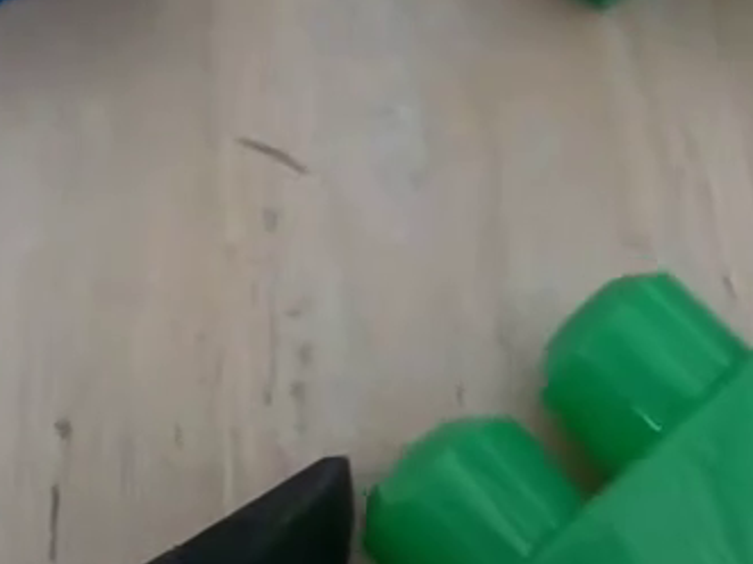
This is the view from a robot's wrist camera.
you're the gripper. is the green two-stud brick seen at x=635, y=517 less than 5 centimetres from your fingertips?
Answer: Yes.
